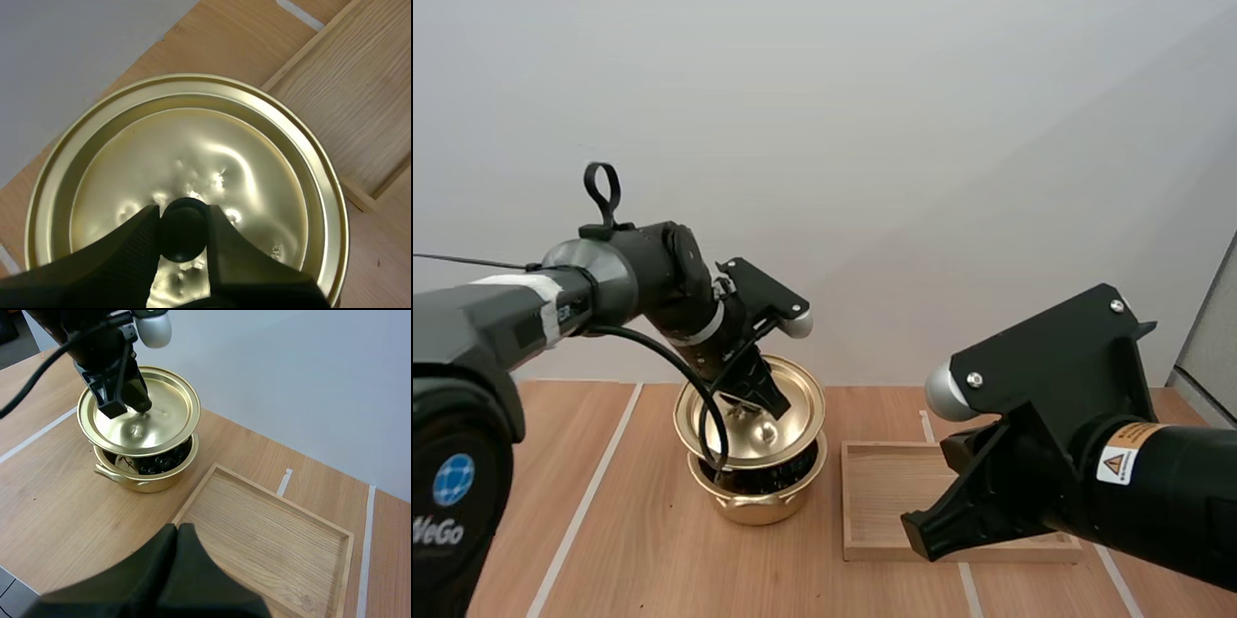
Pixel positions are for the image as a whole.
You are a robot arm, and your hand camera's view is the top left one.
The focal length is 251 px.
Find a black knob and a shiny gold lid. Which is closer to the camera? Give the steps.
Black knob: at (183, 230), depth ≈ 11.6 cm
Shiny gold lid: at (212, 147), depth ≈ 14.8 cm
Compare the depths: 11.6 < 14.8
Answer: black knob
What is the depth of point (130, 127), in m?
0.15
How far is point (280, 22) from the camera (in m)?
0.30
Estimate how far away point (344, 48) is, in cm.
27.0
